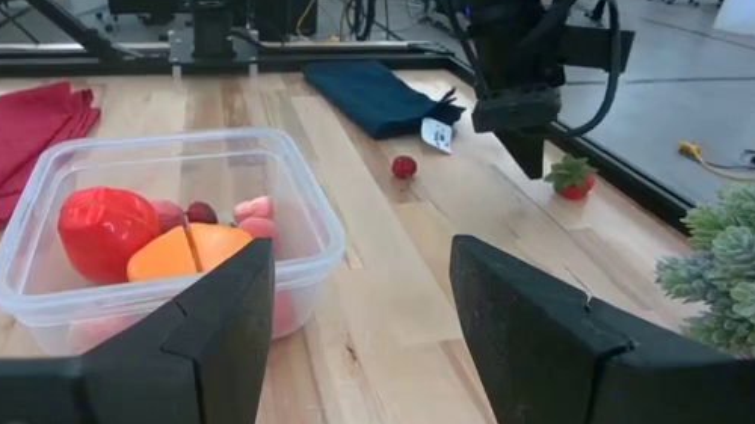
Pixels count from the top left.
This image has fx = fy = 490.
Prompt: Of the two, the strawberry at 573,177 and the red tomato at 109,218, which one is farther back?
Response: The strawberry.

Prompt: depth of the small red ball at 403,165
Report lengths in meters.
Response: 0.455 meters.

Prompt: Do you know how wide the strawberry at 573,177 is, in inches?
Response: 1.4 inches.

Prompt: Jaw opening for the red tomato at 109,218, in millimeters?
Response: 52 millimeters.

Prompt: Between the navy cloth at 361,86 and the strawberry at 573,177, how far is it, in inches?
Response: 11.3 inches.

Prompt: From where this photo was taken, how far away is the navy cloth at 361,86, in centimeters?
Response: 63.6 centimeters.

